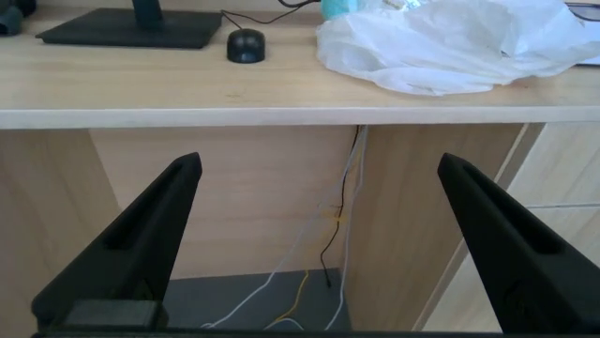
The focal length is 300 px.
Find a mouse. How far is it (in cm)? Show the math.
Location: (247, 42)
Edge pixels: (227, 46), (264, 46)
Size in pixels = 264 - 227 = 37 px
True size ≈ 4.9 cm
Depth = focal length × true size / size in pixels = 300 × 4.9 / 37 = 39.7 cm
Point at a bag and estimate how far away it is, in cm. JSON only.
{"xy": [453, 46], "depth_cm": 30.7}
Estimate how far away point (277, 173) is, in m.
0.918
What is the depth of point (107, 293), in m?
0.066
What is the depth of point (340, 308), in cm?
111.9
